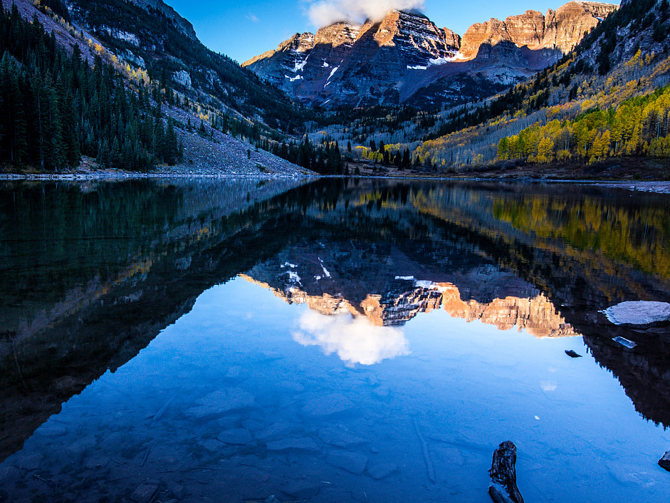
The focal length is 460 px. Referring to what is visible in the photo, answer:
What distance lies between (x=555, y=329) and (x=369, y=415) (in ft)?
21.7

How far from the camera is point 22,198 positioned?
32970 millimetres

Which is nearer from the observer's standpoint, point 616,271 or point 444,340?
point 444,340

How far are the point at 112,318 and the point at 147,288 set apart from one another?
2.83 meters

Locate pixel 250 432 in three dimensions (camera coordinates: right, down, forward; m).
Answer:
(-1.16, 2.43, 5.97)

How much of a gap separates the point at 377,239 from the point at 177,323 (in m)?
16.6

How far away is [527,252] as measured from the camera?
22042mm

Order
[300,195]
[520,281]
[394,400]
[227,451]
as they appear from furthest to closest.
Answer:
[300,195]
[520,281]
[394,400]
[227,451]

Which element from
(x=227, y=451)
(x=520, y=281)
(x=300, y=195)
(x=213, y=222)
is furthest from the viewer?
(x=300, y=195)

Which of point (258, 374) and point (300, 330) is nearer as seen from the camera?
point (258, 374)

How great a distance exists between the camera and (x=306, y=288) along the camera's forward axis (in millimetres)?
14017

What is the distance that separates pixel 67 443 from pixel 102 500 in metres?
1.24

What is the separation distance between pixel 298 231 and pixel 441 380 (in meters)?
19.7

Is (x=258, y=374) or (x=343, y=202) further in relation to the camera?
(x=343, y=202)

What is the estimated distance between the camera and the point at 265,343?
9.41 meters

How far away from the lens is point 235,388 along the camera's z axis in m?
7.22

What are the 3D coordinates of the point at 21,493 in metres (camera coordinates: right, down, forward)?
(-3.22, 2.51, 4.14)

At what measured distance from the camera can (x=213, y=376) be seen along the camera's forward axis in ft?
24.8

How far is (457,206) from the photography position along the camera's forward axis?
48643 mm

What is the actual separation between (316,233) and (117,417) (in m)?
21.5

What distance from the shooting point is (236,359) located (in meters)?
8.40

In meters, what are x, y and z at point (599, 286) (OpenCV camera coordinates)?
(7.85, 1.10, 15.92)

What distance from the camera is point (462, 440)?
6336 mm
